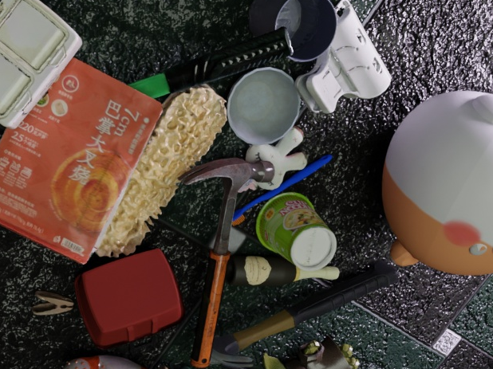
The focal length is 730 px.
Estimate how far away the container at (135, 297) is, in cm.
104.9
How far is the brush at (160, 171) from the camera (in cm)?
99.2
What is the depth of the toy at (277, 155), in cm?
105.4
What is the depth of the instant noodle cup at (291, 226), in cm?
107.8
